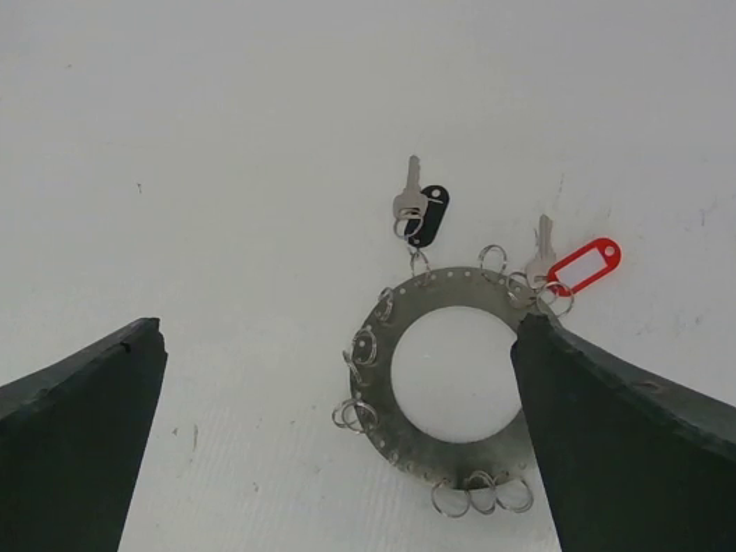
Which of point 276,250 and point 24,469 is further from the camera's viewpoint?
point 276,250

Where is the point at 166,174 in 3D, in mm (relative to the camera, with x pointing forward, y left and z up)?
(496, 170, 85)

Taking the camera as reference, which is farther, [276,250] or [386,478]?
[276,250]

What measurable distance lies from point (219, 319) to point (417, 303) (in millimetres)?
146

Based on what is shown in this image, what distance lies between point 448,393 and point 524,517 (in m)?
0.082

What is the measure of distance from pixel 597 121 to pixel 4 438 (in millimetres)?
421

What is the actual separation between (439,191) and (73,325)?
0.995 feet

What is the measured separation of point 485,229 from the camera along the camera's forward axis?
413mm

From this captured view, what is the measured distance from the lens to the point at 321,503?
377mm

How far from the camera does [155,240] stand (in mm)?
476

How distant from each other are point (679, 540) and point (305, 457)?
330 millimetres

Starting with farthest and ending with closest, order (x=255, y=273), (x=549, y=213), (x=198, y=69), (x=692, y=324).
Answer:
(x=198, y=69)
(x=255, y=273)
(x=549, y=213)
(x=692, y=324)

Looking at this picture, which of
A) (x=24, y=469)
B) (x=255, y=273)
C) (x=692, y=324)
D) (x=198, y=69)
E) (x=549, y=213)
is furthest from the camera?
(x=198, y=69)

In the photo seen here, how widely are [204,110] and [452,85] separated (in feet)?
0.697

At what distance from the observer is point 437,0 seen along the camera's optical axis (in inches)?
19.40

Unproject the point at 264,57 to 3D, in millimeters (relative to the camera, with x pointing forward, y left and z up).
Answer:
(516, 91, 190)

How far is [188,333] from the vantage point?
0.439 metres

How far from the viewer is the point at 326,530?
1.219ft

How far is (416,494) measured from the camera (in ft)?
1.203

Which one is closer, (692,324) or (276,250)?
(692,324)

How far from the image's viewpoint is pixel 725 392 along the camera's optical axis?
13.65 inches

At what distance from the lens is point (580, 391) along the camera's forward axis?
0.111 m

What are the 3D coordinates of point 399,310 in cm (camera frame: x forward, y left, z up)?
(40.7, -2.1, -2.3)
